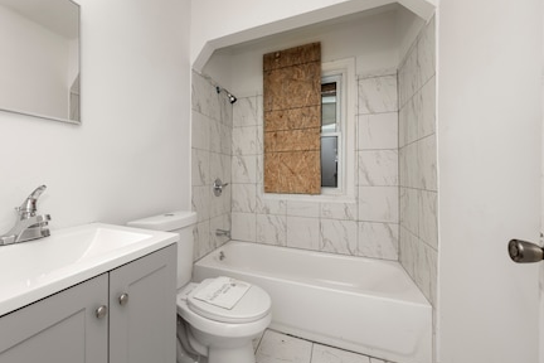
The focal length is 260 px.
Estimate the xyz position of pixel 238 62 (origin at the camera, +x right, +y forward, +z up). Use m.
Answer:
(-0.40, 2.66, 1.24)

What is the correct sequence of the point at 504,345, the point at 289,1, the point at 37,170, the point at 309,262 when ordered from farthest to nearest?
the point at 309,262 → the point at 289,1 → the point at 504,345 → the point at 37,170

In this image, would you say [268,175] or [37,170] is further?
[268,175]

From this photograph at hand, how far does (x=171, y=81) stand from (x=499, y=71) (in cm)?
157

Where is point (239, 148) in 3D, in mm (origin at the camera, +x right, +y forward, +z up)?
(-387, 2639, 343)

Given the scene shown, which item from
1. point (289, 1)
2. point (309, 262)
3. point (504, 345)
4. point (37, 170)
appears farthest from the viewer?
point (309, 262)

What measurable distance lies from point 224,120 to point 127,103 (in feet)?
4.08

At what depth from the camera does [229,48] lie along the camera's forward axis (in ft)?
8.54

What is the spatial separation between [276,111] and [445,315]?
1892mm

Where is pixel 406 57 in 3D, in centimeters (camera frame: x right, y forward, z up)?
(90, 211, 89)

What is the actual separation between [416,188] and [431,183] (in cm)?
28

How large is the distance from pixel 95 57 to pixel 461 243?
6.01ft

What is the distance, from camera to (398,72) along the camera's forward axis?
2.33 metres

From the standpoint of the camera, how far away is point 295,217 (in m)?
2.50

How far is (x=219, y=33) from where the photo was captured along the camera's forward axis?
1.83 meters

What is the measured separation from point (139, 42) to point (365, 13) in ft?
6.08

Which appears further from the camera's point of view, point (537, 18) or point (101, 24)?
point (101, 24)

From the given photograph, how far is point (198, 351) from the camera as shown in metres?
1.31

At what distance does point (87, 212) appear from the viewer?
1.01 m

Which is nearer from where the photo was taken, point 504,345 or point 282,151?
point 504,345

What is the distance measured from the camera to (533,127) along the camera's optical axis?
0.88 metres

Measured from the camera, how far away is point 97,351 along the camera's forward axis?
561mm

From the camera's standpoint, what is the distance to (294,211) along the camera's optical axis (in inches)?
98.7
